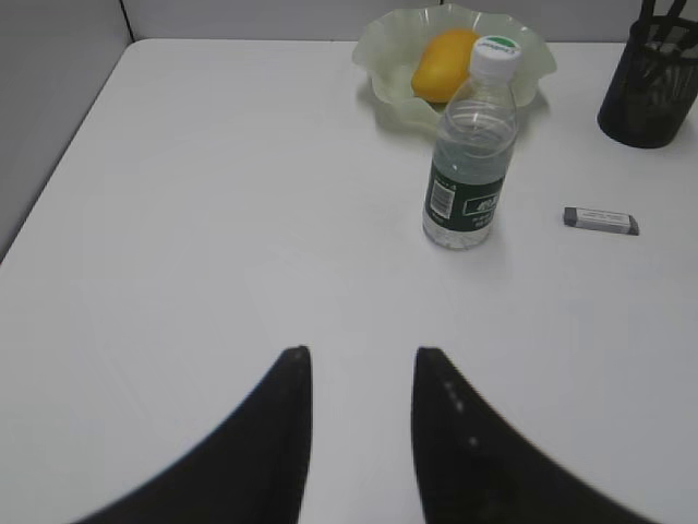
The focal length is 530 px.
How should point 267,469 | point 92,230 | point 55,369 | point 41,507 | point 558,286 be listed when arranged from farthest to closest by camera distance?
point 92,230 > point 558,286 > point 55,369 > point 41,507 > point 267,469

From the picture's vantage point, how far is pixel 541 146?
1.803 feet

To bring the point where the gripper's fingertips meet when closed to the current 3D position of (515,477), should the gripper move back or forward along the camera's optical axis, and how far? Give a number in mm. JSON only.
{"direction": "back", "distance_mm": 49}

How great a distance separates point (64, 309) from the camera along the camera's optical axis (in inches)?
16.38

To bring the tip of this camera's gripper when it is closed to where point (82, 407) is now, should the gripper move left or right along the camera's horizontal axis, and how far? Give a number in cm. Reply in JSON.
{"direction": "left", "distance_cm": 18.2}

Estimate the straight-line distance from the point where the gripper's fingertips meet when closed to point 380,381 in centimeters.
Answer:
26.5

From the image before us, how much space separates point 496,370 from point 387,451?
0.10 meters

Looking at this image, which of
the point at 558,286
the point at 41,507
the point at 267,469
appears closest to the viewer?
the point at 267,469

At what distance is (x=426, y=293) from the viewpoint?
0.43 meters

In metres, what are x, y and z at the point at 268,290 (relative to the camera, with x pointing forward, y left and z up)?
(0.429, 0.064, -0.038)

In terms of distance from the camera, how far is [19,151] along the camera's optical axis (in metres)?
0.47

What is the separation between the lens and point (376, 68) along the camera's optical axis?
58.5 centimetres

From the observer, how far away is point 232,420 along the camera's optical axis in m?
0.09

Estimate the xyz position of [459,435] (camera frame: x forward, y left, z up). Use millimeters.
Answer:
(82, -17, -29)

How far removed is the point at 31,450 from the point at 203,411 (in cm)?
10.8

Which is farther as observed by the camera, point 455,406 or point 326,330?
point 326,330

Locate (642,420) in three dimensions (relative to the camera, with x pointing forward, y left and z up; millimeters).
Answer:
(359, -195, -118)

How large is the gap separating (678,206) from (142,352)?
47.3cm

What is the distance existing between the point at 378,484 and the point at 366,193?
10.19 inches

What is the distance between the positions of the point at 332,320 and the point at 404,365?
0.212 feet

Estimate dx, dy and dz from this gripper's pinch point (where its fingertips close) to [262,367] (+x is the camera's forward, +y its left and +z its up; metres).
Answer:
(0.264, 0.065, -0.054)

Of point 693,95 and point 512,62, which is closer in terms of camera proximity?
point 512,62

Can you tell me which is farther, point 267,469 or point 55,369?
point 55,369

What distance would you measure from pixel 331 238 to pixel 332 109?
0.19 meters

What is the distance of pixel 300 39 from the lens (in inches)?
27.24

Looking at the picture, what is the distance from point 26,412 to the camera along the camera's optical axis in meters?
0.36

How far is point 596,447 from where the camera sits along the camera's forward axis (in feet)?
1.14
